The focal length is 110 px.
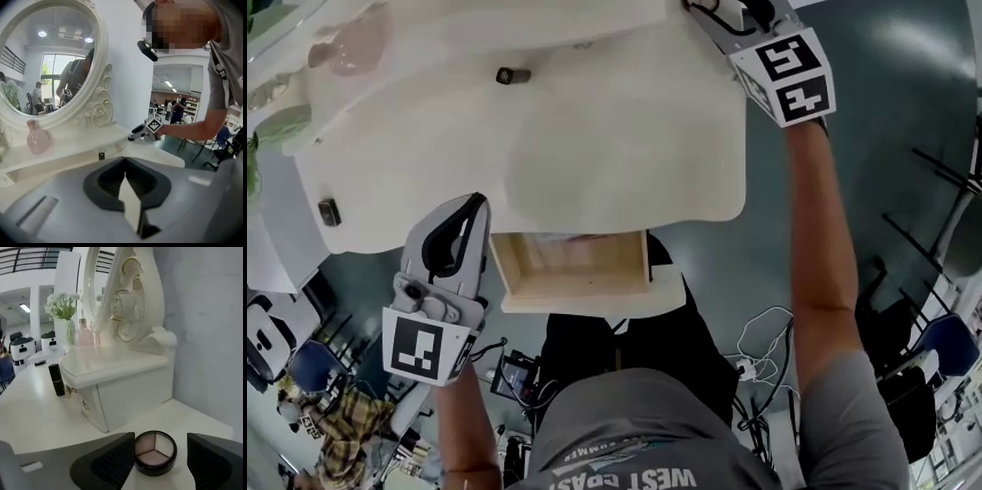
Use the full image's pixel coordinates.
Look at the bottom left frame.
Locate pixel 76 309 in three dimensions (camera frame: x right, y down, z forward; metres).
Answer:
(-0.260, -0.317, 0.604)

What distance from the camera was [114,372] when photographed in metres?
0.125

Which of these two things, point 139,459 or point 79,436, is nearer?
point 139,459

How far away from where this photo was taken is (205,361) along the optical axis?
14.3 centimetres

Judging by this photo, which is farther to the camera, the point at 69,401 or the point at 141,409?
the point at 69,401

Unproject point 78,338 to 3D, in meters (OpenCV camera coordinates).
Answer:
(-0.168, -0.115, 0.446)

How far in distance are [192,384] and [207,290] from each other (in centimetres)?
16.4

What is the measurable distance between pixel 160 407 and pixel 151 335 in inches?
4.91

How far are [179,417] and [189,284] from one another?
0.751 feet

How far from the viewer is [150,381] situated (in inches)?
6.34

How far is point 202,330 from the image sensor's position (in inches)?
5.52

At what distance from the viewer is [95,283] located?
55.4 centimetres

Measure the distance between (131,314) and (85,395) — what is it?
0.537 ft

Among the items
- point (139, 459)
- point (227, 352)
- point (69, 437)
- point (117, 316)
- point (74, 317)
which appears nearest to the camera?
point (139, 459)

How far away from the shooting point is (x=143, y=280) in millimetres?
161

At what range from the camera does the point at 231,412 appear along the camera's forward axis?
108 mm

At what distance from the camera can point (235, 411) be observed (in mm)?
103
